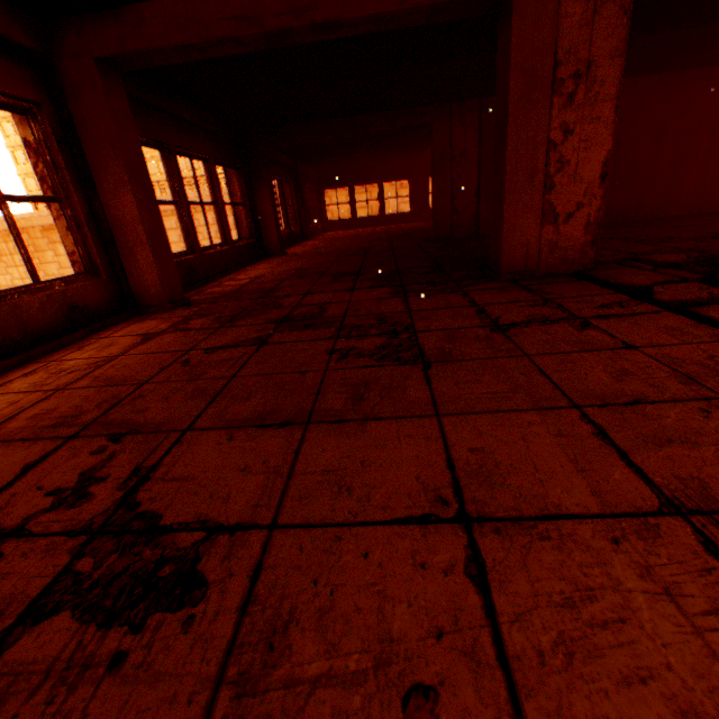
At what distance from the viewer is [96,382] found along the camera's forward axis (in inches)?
89.7

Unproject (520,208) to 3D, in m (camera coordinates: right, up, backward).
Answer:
(1.58, 1.48, -3.52)

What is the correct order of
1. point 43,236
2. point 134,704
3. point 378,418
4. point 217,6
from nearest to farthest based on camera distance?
point 134,704
point 378,418
point 217,6
point 43,236

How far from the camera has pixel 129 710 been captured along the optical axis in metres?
0.68

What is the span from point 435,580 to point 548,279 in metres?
3.50

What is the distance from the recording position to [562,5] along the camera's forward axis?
293 centimetres

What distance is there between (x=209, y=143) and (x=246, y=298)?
4005 millimetres

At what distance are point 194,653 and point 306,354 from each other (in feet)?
5.63

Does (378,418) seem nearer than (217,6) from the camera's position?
Yes

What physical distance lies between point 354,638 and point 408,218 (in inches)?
728

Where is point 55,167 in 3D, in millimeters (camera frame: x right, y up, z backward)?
(-2869, 1809, -3395)

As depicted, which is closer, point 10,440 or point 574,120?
point 10,440

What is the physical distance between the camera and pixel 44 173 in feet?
12.0

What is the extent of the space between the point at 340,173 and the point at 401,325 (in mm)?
16460

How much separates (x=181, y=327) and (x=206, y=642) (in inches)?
119

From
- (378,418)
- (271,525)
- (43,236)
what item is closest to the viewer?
(271,525)

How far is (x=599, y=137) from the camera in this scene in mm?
3264

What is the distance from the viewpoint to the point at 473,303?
3.05 meters

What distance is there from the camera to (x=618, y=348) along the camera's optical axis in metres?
1.93

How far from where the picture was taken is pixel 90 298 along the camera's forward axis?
3611 mm

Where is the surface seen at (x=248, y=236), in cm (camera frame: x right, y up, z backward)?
(-257, 286, -835)

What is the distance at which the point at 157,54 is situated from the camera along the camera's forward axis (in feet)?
10.8

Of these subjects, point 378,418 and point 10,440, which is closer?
point 378,418
